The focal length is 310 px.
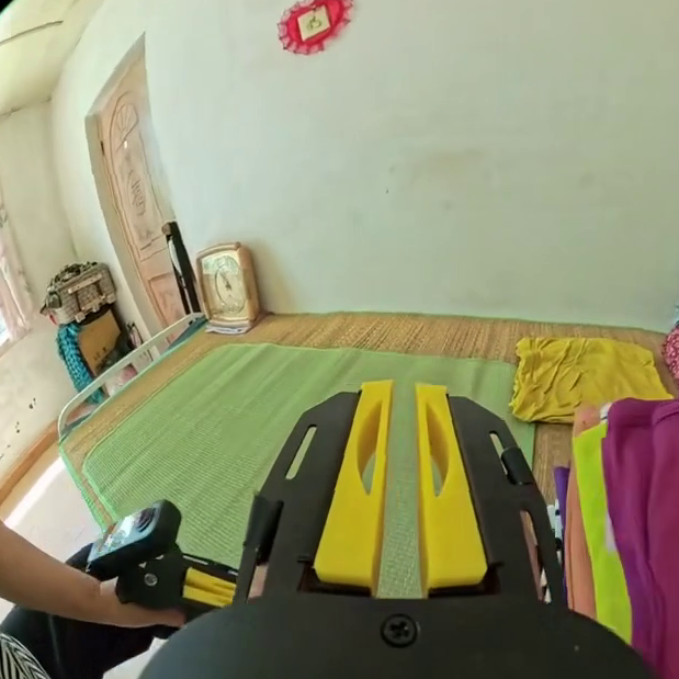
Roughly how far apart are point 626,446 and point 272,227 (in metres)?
1.232

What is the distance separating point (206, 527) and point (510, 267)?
0.981 meters

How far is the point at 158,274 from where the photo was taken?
1.959m

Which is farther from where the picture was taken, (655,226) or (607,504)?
(655,226)

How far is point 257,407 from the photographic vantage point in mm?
797

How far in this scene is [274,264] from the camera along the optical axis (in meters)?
1.256

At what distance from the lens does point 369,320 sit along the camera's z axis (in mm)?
1072

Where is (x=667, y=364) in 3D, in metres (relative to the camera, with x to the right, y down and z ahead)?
(0.781, 0.022, 0.462)

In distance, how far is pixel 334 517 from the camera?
65 millimetres

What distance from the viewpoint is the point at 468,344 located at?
0.792 m

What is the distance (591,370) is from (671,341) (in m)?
0.261

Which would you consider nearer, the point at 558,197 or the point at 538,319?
the point at 558,197

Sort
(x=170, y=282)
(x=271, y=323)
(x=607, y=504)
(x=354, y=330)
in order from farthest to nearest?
(x=170, y=282) > (x=271, y=323) > (x=354, y=330) > (x=607, y=504)

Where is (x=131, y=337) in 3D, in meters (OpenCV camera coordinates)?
(-1.820, -0.084, 2.419)

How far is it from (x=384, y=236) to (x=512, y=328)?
1.609 ft

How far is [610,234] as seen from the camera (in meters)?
0.588

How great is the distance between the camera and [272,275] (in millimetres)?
1291

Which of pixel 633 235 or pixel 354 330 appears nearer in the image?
pixel 633 235

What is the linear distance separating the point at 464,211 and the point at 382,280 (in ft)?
1.183

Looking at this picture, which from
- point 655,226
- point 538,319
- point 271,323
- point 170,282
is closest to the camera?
point 655,226

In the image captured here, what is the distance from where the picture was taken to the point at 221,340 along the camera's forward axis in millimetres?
1326

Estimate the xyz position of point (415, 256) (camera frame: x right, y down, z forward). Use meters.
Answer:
(0.229, -0.267, 0.941)

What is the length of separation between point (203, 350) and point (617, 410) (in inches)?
53.91
